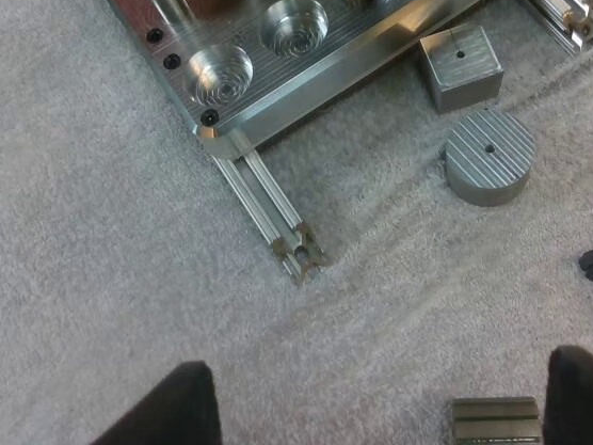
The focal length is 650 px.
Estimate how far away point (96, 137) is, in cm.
43.3
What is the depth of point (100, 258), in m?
0.403
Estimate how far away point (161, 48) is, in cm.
38.3
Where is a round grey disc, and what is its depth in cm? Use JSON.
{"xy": [489, 148], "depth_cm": 37.0}
